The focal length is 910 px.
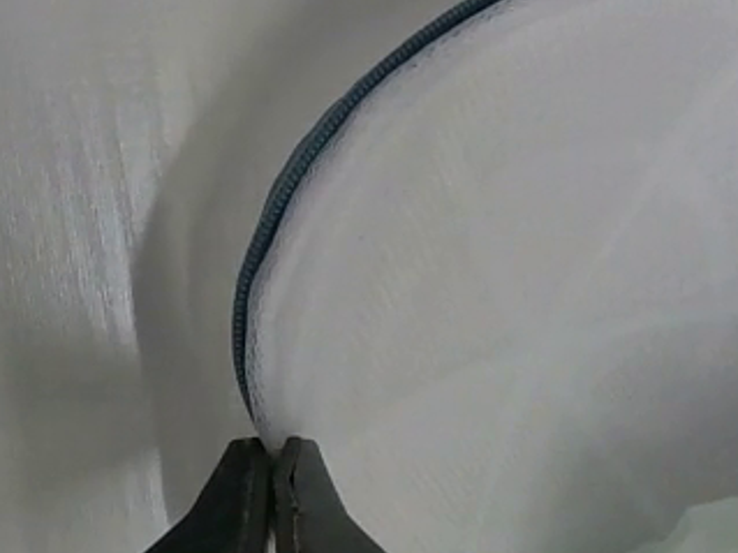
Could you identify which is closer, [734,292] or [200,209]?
[200,209]

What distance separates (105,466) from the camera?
0.146 meters

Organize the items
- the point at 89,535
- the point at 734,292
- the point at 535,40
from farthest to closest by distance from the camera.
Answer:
the point at 734,292
the point at 535,40
the point at 89,535

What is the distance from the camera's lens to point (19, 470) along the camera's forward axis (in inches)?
5.41

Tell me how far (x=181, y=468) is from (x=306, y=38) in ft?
0.250

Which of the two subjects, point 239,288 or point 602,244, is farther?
point 602,244

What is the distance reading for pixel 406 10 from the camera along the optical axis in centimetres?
16.4

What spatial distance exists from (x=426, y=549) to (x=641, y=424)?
0.178 ft

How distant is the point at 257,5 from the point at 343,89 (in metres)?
0.021

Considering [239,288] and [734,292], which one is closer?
[239,288]

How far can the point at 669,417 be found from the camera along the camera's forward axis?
0.654 ft

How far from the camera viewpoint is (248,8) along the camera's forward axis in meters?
0.147

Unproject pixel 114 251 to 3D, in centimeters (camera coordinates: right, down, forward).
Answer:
(-4.0, -0.4, 14.1)

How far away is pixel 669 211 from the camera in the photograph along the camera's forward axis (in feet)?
0.616

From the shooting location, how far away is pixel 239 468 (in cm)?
12.3

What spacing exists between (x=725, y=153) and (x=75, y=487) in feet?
0.459

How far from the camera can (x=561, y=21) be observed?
168 mm

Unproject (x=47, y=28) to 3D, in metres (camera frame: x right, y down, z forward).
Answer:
(-0.047, -0.036, 0.130)

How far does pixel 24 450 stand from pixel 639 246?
123mm

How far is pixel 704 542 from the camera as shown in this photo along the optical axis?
7.28 inches

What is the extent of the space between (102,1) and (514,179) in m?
0.080

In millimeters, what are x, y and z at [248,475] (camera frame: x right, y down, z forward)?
(-16, 27, 121)

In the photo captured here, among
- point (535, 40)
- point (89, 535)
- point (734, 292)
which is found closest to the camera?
point (89, 535)
